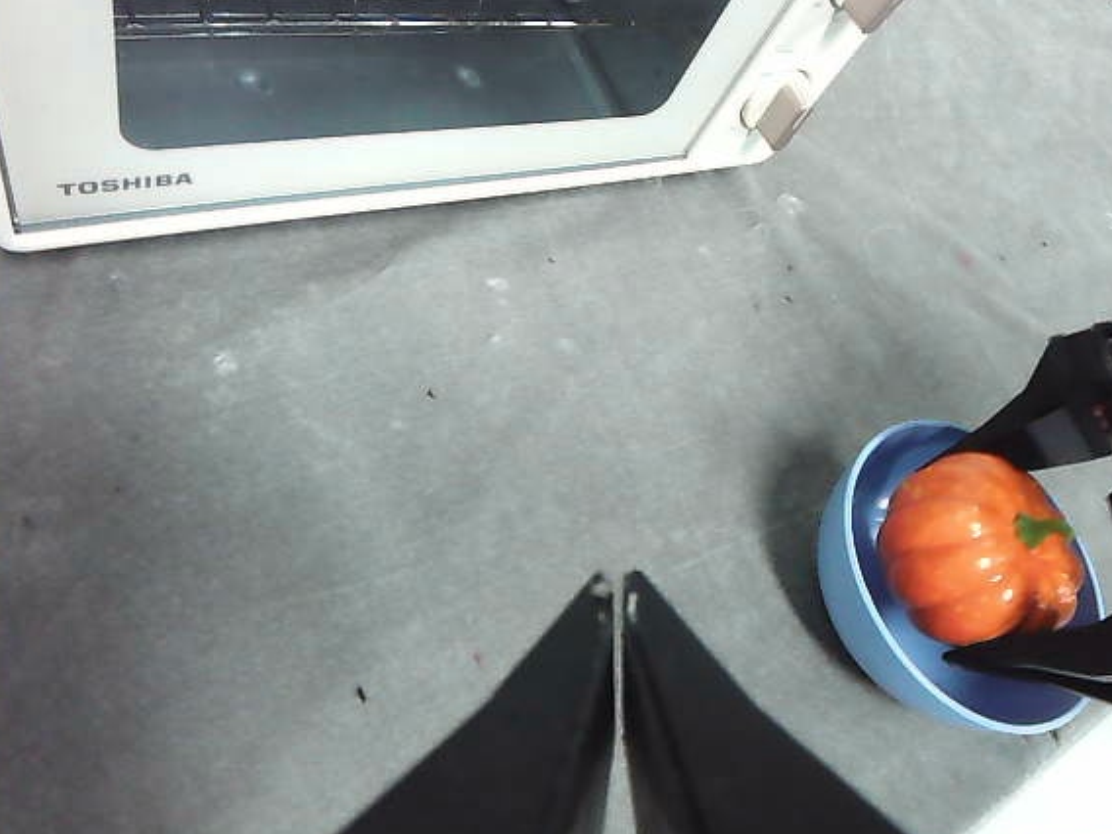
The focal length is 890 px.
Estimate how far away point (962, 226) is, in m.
0.60
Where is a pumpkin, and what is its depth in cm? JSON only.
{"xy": [975, 547], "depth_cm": 34.8}
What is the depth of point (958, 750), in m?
0.40
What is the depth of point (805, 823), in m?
0.07
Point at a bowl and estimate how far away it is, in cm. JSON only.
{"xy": [862, 600], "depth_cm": 35.3}
